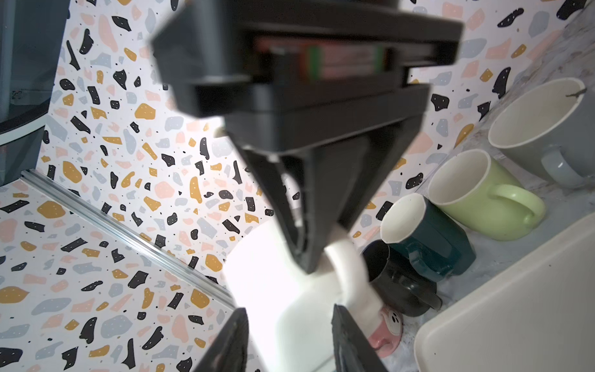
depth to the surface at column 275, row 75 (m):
0.04
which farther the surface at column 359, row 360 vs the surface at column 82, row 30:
surface at column 82, row 30
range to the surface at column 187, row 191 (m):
0.64
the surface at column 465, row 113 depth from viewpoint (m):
0.52
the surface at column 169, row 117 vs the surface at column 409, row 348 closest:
surface at column 409, row 348
